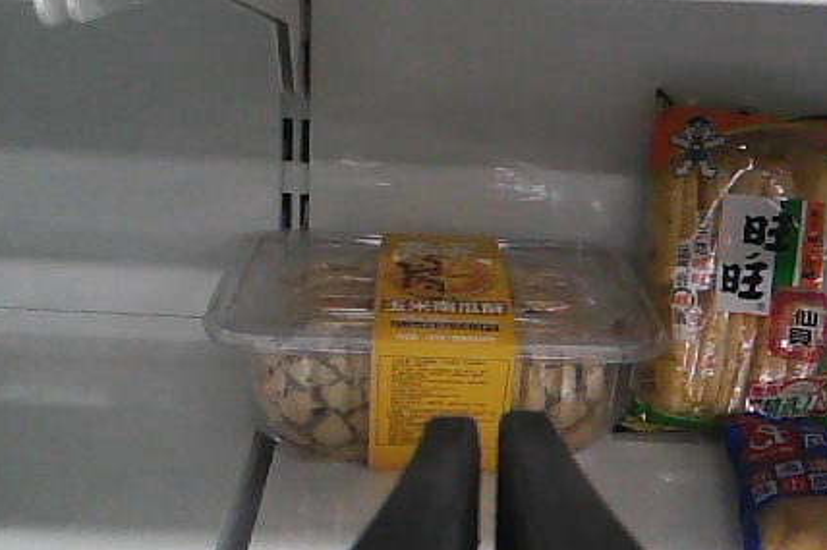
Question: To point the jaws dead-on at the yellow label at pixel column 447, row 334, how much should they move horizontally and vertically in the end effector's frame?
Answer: Move 1.4 cm to the left and 14.1 cm down.

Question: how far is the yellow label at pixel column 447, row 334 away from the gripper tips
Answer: Around 35.5 cm, I'd say.

